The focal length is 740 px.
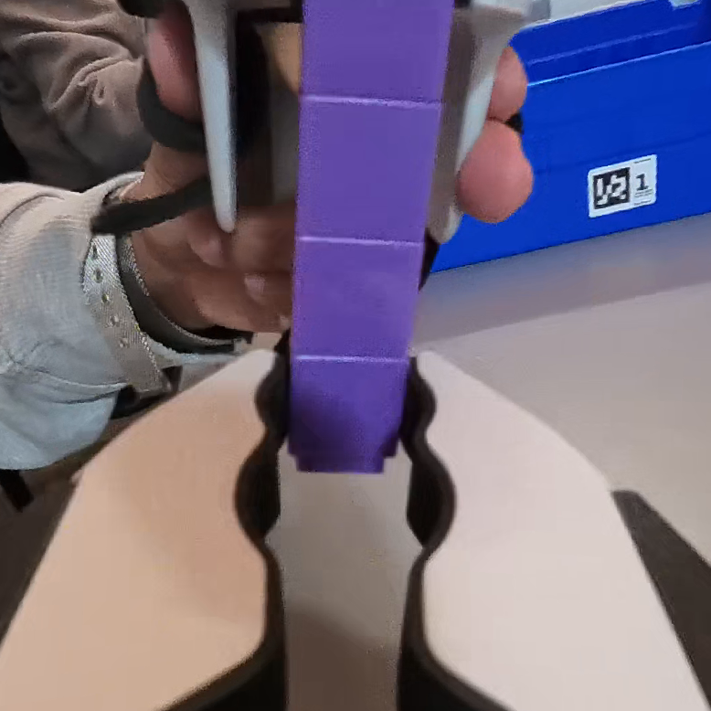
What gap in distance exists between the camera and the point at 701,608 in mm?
78

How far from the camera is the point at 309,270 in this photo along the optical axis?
4.40 inches

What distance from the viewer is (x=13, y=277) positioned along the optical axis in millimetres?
300

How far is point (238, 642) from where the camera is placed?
0.07 m
